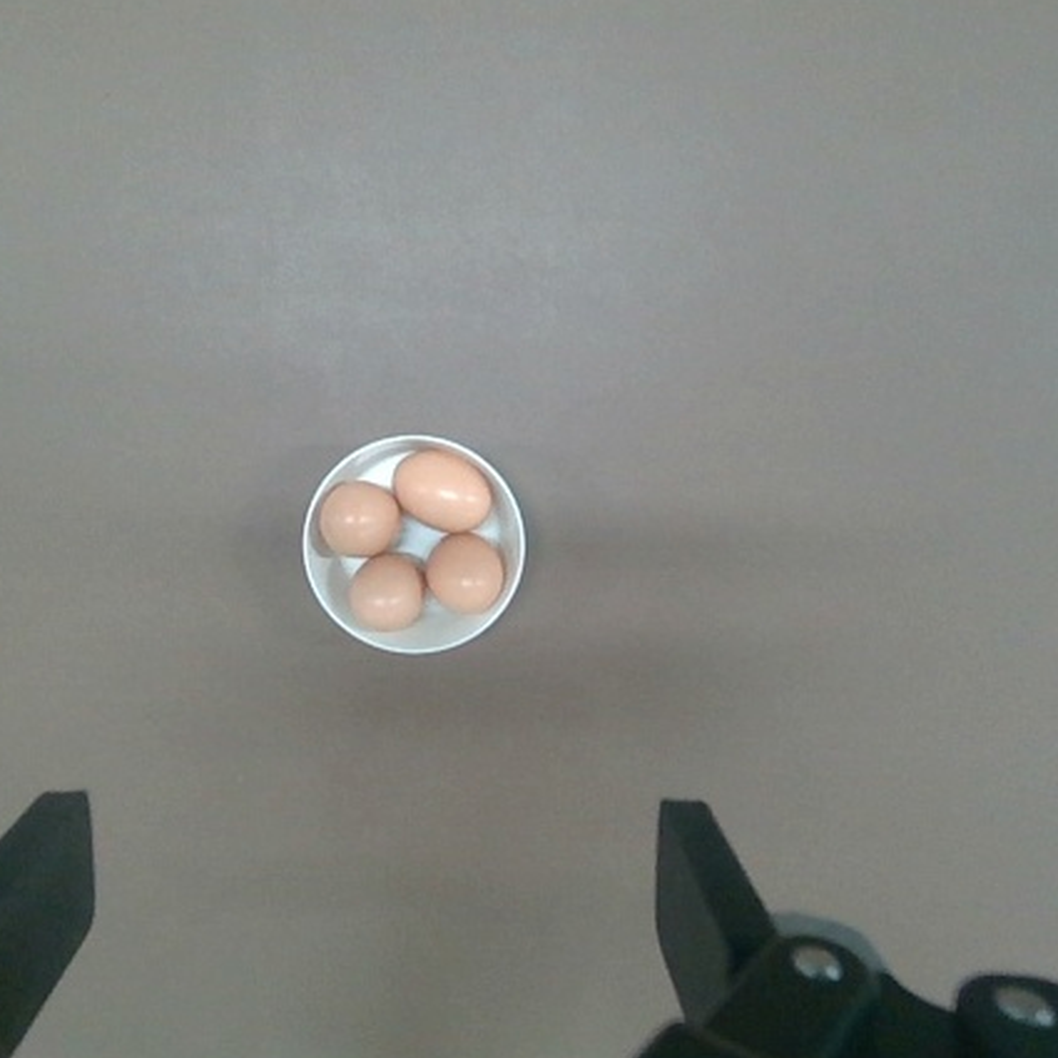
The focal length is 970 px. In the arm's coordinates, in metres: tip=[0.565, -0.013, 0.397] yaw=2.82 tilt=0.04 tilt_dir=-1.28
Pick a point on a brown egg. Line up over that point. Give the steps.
Brown egg: at (444, 491)
Going straight down, the gripper lands at: (437, 527)
Gap right in the picture ≈ 0.004 m
Gap up in the picture ≈ 0.020 m
Picture right, in the arm's axes = (cos(yaw), sin(yaw)) = (cos(2.82), sin(2.82)) = (-0.949, 0.316)
Picture up, in the arm's axes = (-sin(yaw), cos(yaw)) = (-0.316, -0.949)
Move = gap right × picture right + gap up × picture up = 0.004 × (-0.949, 0.316) + 0.020 × (-0.316, -0.949) = (-0.010, -0.018) m
New position = tip + move = (0.565, -0.013) + (-0.010, -0.018) = (0.555, -0.031) m
Distance to move = √((-0.010)² + (-0.018)²) = 0.021 m
Lined up already (within 0.02 m)? 0.021 ≥ 0.02, so no
